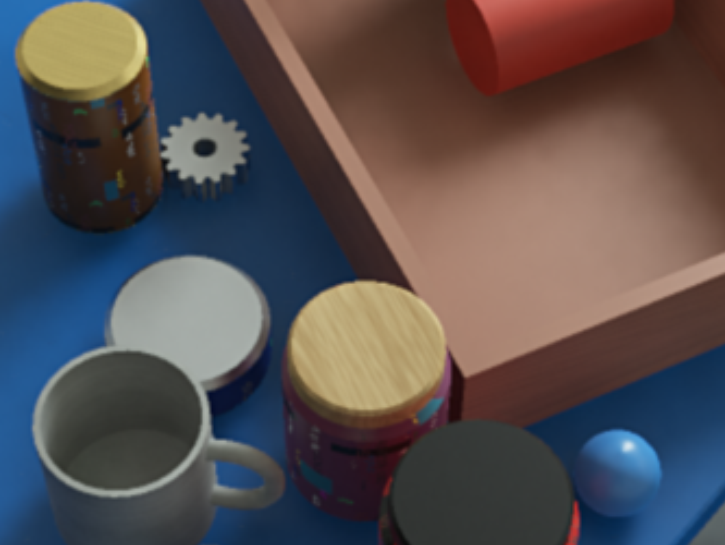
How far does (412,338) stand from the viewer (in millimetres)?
931

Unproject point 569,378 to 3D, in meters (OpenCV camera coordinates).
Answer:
(0.105, 0.054, 1.005)

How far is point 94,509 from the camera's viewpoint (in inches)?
36.43

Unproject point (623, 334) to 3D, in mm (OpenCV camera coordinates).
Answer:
(131, 31, 994)

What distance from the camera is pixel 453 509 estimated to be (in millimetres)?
858

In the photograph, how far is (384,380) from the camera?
0.918 m

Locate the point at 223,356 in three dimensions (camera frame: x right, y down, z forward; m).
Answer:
(-0.070, 0.042, 1.008)

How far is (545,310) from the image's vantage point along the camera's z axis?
106.3 centimetres

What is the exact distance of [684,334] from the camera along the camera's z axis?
1026 millimetres

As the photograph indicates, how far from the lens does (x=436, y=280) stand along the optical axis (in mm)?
1074

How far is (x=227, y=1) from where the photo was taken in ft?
3.705

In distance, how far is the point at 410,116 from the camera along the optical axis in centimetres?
113.9
